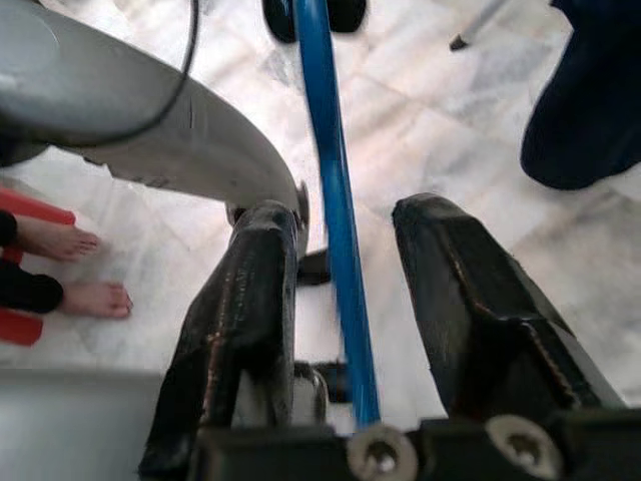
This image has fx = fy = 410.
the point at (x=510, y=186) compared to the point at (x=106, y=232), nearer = The point at (x=510, y=186).
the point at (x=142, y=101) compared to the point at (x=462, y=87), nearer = The point at (x=142, y=101).
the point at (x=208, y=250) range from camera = 94 cm.
